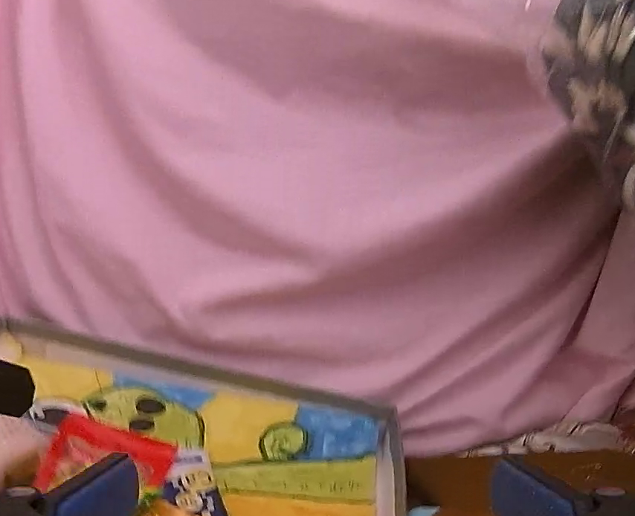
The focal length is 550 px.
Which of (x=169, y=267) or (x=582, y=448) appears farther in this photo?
(x=169, y=267)

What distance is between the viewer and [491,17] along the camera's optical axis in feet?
1.199

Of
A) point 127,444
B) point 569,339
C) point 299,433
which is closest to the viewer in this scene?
point 127,444

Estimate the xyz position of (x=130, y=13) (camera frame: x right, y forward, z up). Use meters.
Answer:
(-0.169, 0.452, 0.229)

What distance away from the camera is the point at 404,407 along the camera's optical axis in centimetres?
42.0

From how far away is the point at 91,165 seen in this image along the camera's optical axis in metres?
0.447

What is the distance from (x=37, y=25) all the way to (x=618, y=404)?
24.74 inches

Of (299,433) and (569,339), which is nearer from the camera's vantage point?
(299,433)

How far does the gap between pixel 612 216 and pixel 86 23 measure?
1.702 feet

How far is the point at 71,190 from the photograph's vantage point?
17.36 inches

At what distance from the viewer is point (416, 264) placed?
16.98 inches

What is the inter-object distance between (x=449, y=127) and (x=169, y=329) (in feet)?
0.949

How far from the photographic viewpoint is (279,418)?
0.414 metres

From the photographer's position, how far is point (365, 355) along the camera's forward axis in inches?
17.00

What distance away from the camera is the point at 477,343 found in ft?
1.404

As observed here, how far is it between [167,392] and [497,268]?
28.8 cm

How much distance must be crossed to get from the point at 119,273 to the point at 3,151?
0.574ft

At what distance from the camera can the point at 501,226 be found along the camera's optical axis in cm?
43.9

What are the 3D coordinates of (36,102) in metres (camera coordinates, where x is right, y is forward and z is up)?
(-0.257, 0.449, 0.150)

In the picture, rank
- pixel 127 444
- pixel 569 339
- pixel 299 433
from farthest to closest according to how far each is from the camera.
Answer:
pixel 569 339, pixel 299 433, pixel 127 444

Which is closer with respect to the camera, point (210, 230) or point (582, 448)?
point (582, 448)

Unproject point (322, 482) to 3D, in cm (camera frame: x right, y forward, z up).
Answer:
(0.3, 36.0, -15.5)

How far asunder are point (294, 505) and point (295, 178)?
9.90 inches
